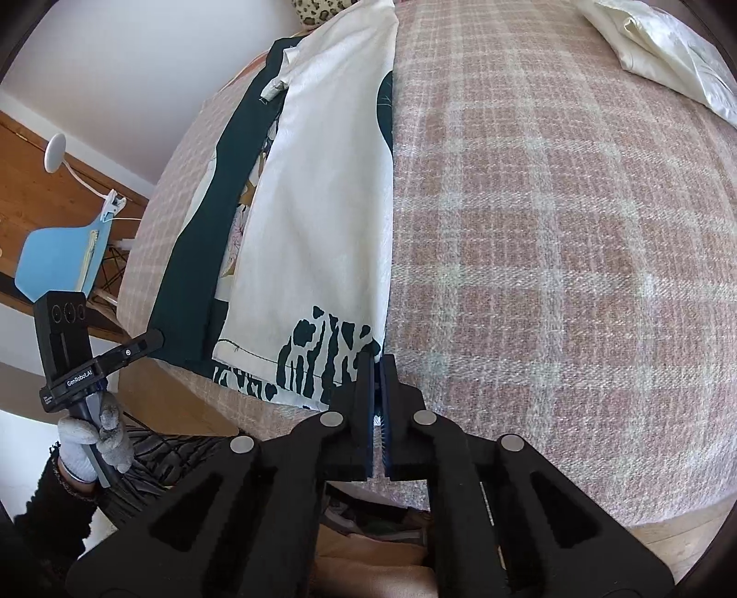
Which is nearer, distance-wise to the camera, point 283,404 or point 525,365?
point 525,365

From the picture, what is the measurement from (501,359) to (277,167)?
0.686 ft

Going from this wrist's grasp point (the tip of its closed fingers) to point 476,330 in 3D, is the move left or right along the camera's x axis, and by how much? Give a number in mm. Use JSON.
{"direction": "right", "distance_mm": 45}

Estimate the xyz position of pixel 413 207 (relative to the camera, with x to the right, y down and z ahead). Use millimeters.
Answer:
(23, -45, 146)

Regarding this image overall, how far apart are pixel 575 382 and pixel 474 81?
0.205m

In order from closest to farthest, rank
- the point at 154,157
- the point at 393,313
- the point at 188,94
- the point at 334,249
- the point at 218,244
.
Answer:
1. the point at 393,313
2. the point at 334,249
3. the point at 218,244
4. the point at 188,94
5. the point at 154,157

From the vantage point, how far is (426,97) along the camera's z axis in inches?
6.65

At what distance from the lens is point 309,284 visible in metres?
0.161

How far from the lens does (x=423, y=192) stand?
0.146 meters

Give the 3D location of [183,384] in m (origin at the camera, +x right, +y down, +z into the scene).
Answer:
(-0.166, 0.084, 0.202)

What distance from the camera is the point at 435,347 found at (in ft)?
0.397

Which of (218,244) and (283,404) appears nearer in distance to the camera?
(283,404)

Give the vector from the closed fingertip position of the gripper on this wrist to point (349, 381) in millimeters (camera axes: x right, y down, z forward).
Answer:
(-11, 8, 4)

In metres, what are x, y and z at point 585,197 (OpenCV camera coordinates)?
(0.108, -0.047, 0.106)

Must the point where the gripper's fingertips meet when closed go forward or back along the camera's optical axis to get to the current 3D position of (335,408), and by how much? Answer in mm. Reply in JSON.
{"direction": "back", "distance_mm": 42}

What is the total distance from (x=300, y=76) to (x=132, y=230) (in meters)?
1.625

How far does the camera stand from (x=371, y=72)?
7.90 inches

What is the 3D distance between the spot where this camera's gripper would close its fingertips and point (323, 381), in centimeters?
3.0

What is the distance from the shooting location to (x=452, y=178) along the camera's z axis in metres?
0.141

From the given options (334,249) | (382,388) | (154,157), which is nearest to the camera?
(382,388)

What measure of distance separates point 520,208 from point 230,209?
23.2 centimetres

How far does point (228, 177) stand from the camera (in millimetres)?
254

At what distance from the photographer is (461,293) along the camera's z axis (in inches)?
4.82

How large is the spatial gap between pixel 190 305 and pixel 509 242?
241 mm

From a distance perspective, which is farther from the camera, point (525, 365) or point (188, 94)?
point (188, 94)

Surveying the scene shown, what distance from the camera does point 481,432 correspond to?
103 mm

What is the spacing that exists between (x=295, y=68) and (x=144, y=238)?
393 millimetres
